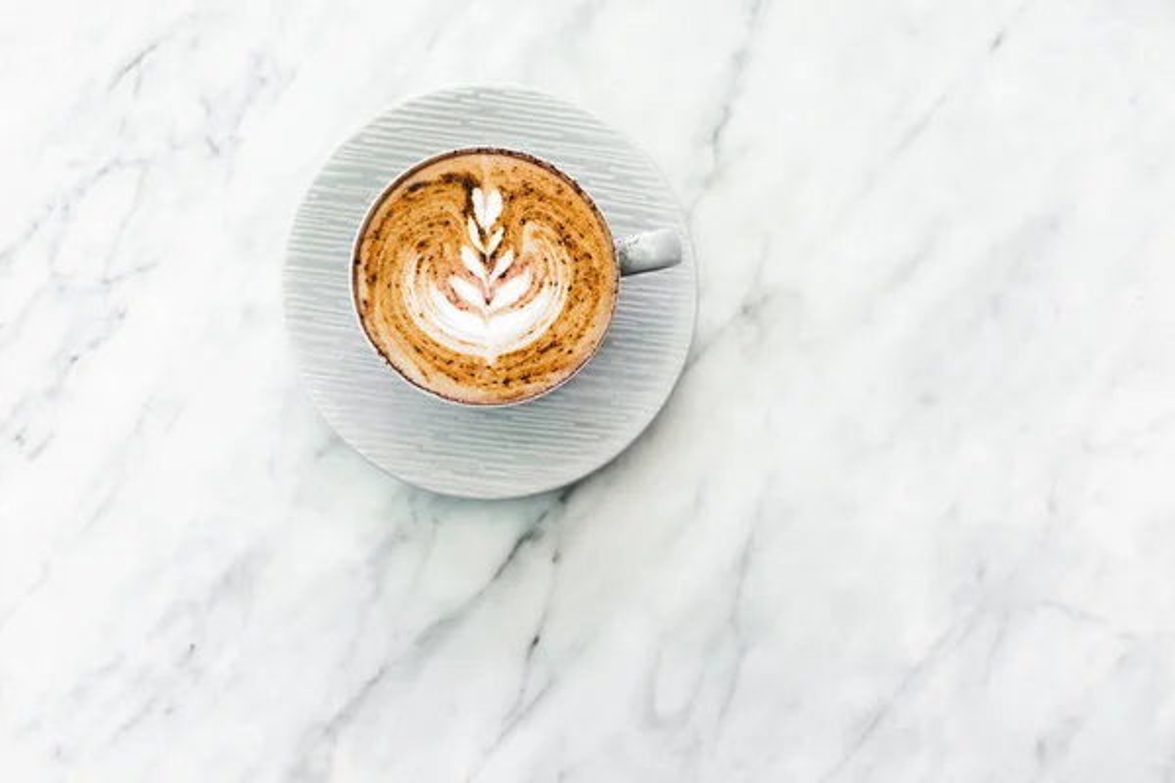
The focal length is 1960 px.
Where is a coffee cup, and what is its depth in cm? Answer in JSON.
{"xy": [490, 276], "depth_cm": 69.0}
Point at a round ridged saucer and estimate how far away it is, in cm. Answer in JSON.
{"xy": [527, 425], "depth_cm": 72.4}
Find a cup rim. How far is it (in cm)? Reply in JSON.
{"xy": [478, 151], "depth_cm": 68.2}
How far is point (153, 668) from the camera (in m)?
0.760
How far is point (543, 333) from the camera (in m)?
0.693
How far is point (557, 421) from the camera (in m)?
0.723
